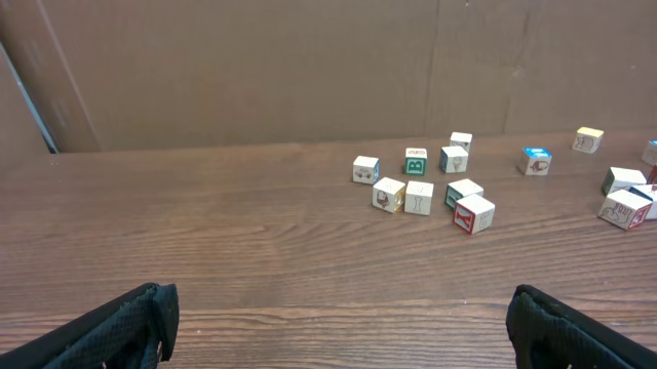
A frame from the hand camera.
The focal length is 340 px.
(1) If a tool sweeps the pale wooden cube at pixel 626,206 leftward in the camera image, does the pale wooden cube at pixel 626,206 get closer to the hammer-print cube at pixel 416,154?
Solution: yes
(2) To decrease the gap between the pale wooden cube at pixel 626,206 and the hammer-print cube at pixel 416,154 by moving only the pale wooden cube at pixel 626,206, do I sweep it left or right in the image?
Solution: left
